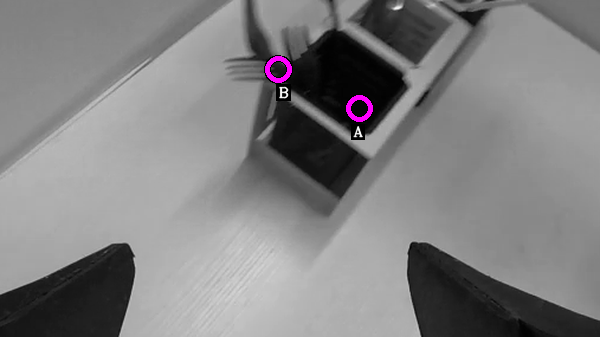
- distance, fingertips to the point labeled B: 0.233 m.
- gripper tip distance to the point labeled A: 0.330 m.
